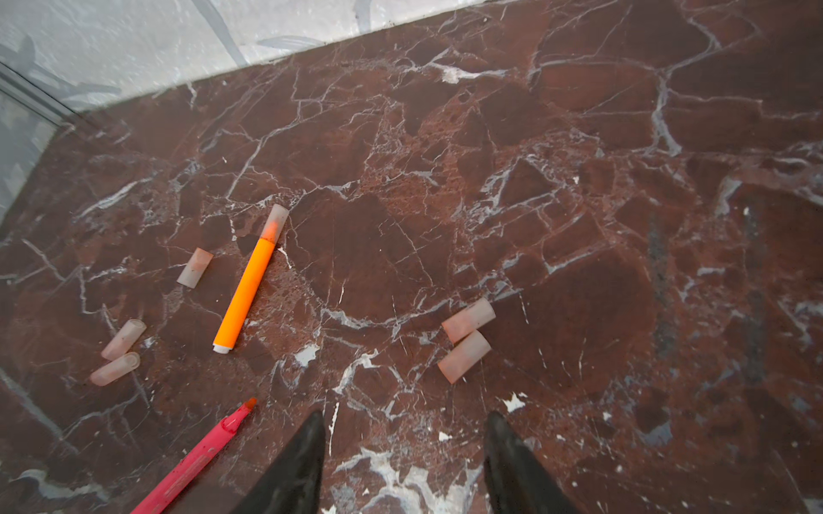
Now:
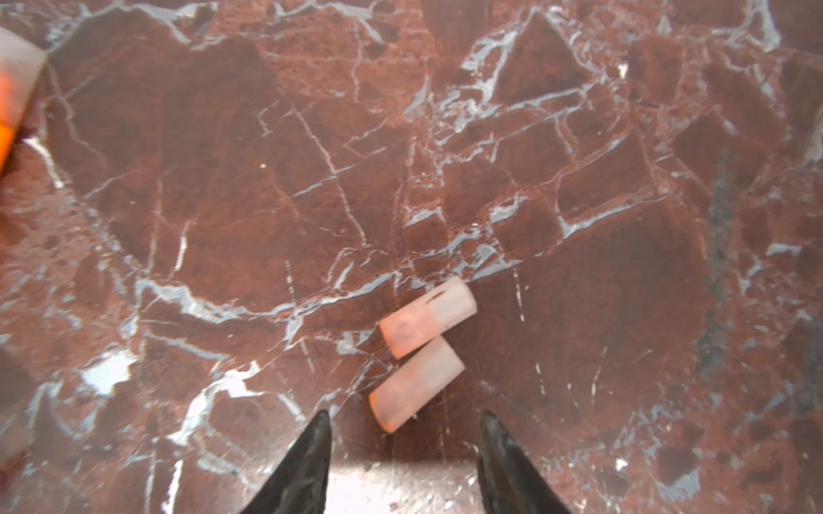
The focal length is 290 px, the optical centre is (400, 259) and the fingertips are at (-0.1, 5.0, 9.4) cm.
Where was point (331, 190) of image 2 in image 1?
[414, 259]
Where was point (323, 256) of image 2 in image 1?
[410, 292]
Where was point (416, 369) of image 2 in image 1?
[463, 347]
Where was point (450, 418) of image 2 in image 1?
[486, 382]
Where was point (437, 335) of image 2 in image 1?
[474, 329]
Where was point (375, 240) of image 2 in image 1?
[438, 282]
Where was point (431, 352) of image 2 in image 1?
[471, 338]
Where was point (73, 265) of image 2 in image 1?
[294, 303]
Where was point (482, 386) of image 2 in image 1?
[505, 363]
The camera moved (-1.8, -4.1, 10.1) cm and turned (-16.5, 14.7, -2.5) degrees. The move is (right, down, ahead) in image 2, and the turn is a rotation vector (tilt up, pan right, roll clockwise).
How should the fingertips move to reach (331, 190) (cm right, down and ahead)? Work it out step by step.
In image 1: (414, 259)
Lens distortion: small, but non-square pixels can throw off triangulation
Depth by eye ≈ 12.6 cm
Right of the camera ≈ -3.0 cm
Down from the camera ≈ -2.8 cm
From the fingertips = (right, down, depth) - fingertips = (-3.0, -2.8, 12.6) - (-0.1, 5.0, 9.4) = (-2.9, -7.8, 3.2) cm
Between the fingers? no
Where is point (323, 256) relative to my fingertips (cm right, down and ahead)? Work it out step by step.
In image 1: (410, 292)
Lens distortion: small
With the camera's turn undone = (410, 292) rotated by (16.5, -14.7, 2.5) degrees = (334, 206)
Parallax in y = 206 - 256 = -50 px
Pixels from centre = 206 - 259 = -53 px
Depth = (focal length * move down - pixels from centre * move ahead) / parallax = (290 * (-4.1) - (-53) * 10.1) / (-50) = (-1189 - (-535.3)) / (-50) = -653.7 / (-50) = 13.1 cm
Right of the camera = (x - centre x) * depth / focal length = (323 - 400) * 13.1 / 290 = -3.5 cm
Down from the camera = (y - centre y) * depth / focal length = (256 - 259) * 13.1 / 290 = -0.1 cm
From the fingertips = (right, down, depth) - fingertips = (-3.5, -0.1, 13.1) - (-0.1, 5.0, 9.4) = (-3.4, -5.1, 3.7) cm
Between the fingers? no
